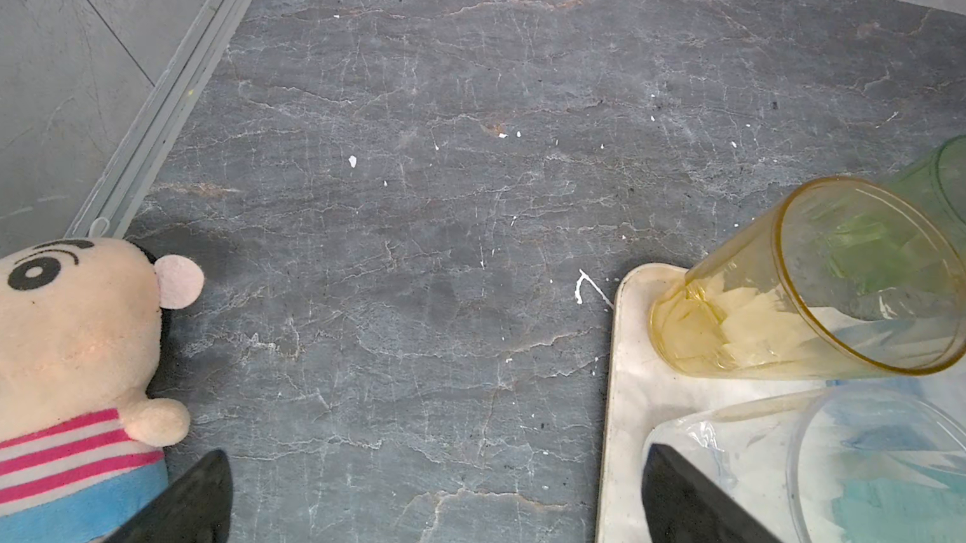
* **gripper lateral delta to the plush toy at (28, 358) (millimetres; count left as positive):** 200
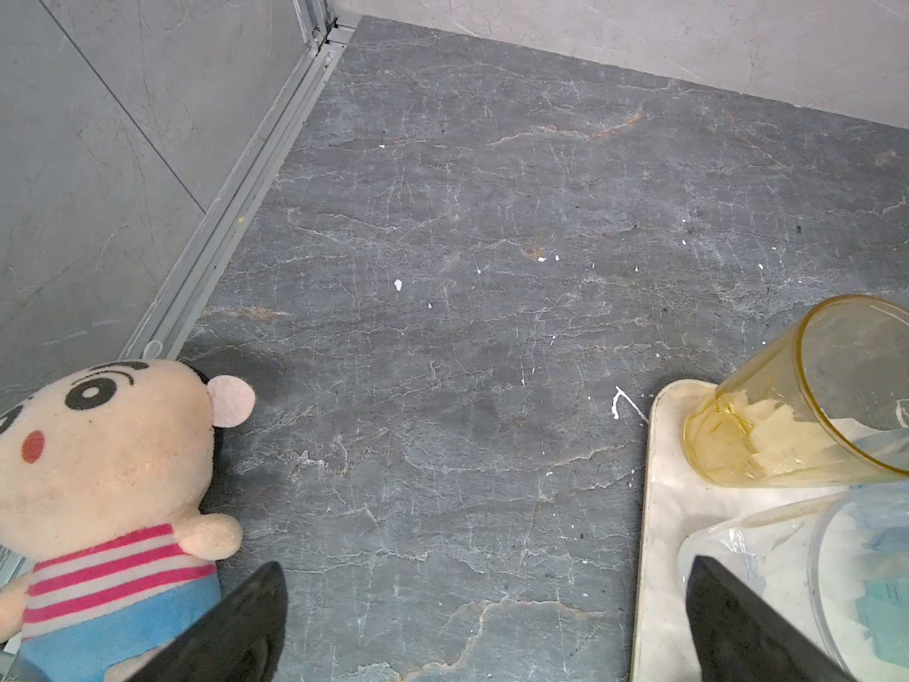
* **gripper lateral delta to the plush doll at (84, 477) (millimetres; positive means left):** 204
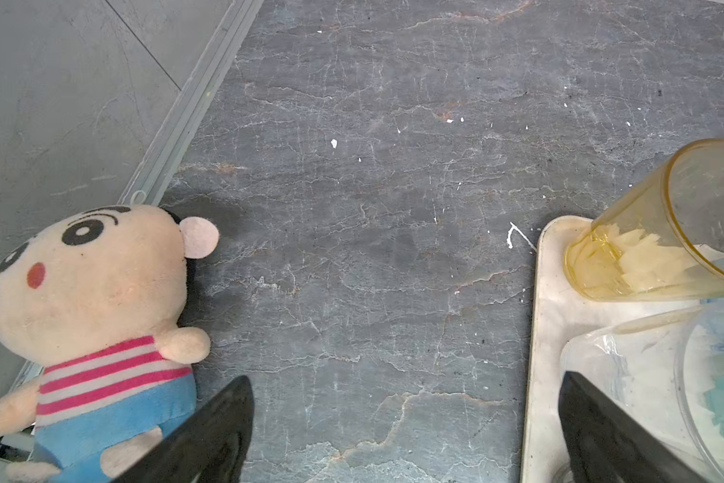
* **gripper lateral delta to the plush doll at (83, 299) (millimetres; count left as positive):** 202
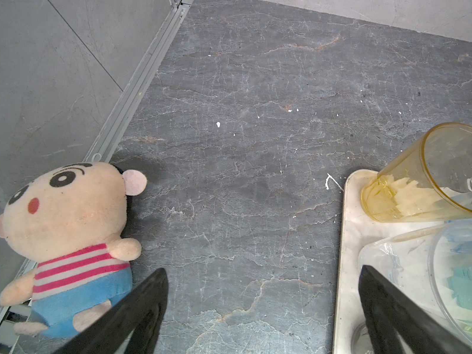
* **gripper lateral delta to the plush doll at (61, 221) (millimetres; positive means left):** 203
